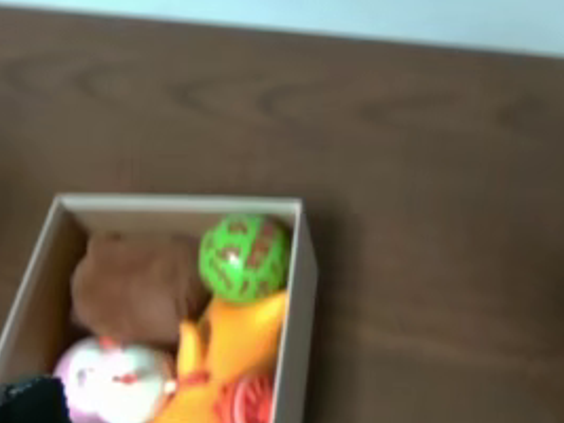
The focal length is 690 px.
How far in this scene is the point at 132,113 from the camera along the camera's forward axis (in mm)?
716

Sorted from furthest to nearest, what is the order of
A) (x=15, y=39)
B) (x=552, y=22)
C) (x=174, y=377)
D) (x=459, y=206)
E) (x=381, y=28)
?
(x=15, y=39) → (x=381, y=28) → (x=552, y=22) → (x=459, y=206) → (x=174, y=377)

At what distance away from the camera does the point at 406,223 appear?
592mm

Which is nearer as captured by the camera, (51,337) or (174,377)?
(174,377)

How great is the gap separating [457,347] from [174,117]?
0.36 metres

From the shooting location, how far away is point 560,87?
0.65m

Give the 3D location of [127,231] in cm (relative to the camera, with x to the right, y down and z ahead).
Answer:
(-11.2, 1.4, 53.6)

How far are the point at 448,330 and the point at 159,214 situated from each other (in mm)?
237

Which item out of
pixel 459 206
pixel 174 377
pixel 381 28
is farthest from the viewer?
pixel 381 28

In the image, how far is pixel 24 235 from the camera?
650mm

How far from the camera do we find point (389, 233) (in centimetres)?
58.9

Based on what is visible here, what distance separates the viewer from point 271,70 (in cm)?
72.0

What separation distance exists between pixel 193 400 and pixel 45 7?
1.804ft

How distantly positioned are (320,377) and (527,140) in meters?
0.29

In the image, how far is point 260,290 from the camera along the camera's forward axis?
483 mm

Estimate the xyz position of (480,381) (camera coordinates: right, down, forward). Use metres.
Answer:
(0.150, 0.128, 0.505)

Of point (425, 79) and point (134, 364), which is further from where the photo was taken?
point (425, 79)

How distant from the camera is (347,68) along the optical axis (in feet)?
2.32

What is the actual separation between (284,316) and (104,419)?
13.1cm

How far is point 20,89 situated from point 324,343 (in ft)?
1.44

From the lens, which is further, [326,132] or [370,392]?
[326,132]

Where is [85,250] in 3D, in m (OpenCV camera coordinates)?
(-0.147, 0.029, 0.555)

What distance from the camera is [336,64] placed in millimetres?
713
